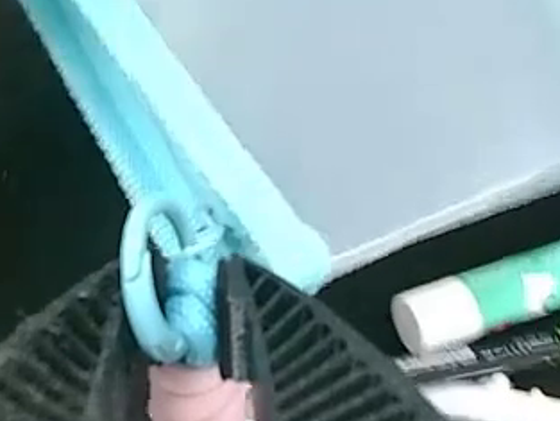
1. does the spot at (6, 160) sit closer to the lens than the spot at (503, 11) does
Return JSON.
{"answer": true}
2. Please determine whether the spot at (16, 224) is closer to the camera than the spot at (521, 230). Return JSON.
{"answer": true}
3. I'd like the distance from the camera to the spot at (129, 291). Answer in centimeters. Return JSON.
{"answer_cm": 11.9}
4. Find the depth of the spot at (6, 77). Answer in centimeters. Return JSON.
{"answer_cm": 25.6}
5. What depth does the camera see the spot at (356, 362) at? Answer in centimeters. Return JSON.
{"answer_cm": 10.6}
